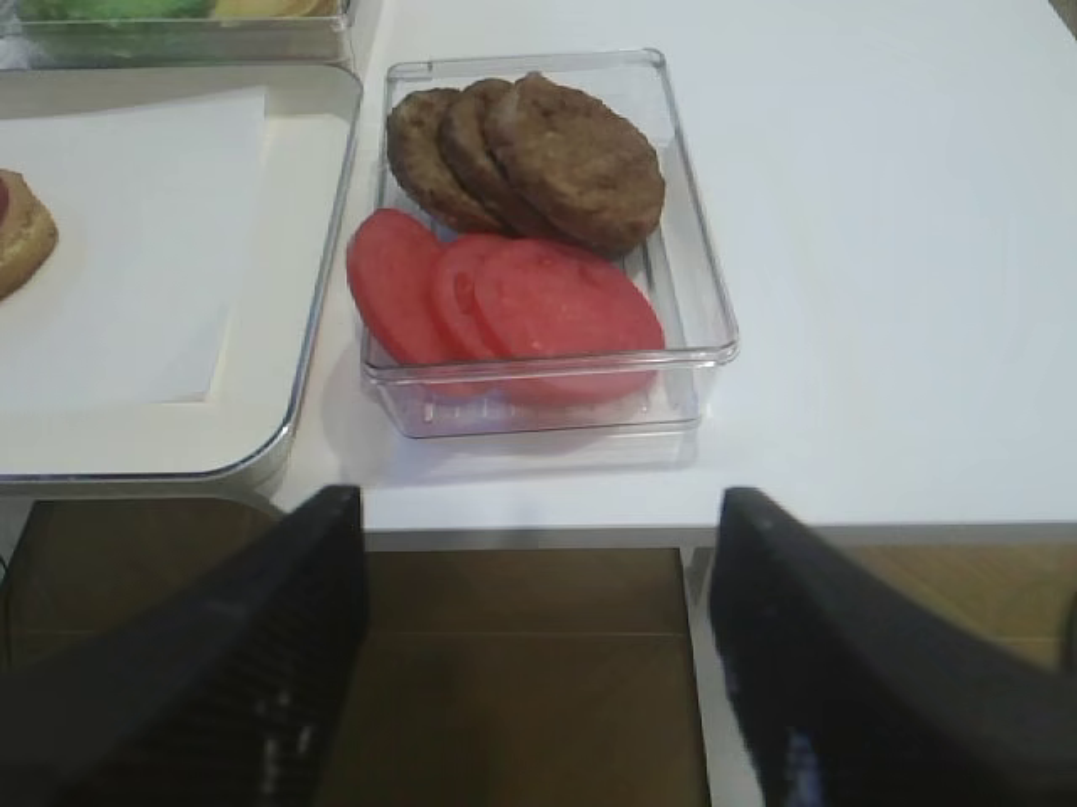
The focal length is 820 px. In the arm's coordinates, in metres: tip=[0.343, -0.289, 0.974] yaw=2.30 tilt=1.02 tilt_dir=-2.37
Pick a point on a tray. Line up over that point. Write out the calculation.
Tray: at (219, 436)
Spot straight below the gripper: (568, 775)
Gap right in the picture ≈ -0.134 m
Gap up in the picture ≈ 0.121 m
Picture right, in the arm's axes = (cos(yaw), sin(yaw)) = (cos(2.30), sin(2.30)) = (-0.666, 0.746)
Picture up, in the arm's axes = (-sin(yaw), cos(yaw)) = (-0.746, -0.666)
Move = gap right × picture right + gap up × picture up = -0.134 × (-0.666, 0.746) + 0.121 × (-0.746, -0.666) = (-0.001, -0.181) m
Target = tip + move = (0.343, -0.289) + (-0.001, -0.181) = (0.342, -0.470) m
Length of the move = √((-0.001)² + (-0.181)²) = 0.181 m
Lined up before moving (within 0.02 m)? 0.181 ≥ 0.02, so no
